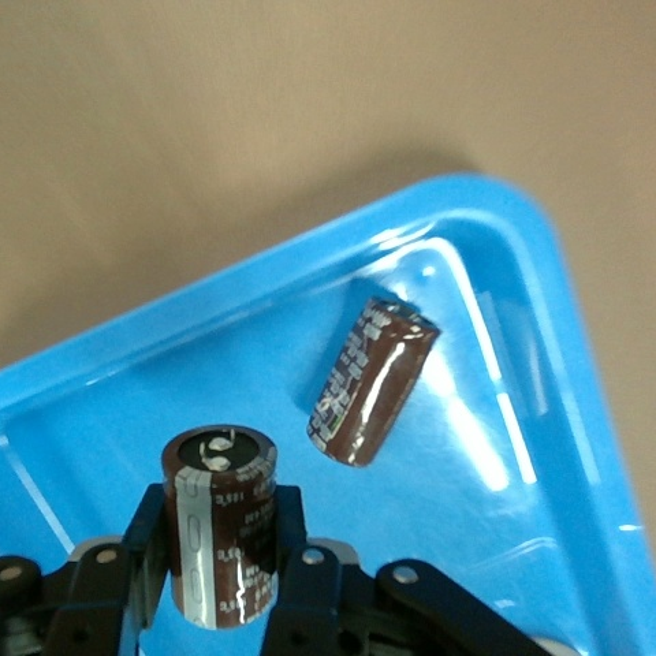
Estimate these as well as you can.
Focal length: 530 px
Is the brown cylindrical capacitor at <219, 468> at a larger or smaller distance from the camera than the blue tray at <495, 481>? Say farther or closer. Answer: closer
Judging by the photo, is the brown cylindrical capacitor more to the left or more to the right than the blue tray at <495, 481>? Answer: left
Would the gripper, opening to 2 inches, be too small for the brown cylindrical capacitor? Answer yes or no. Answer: No
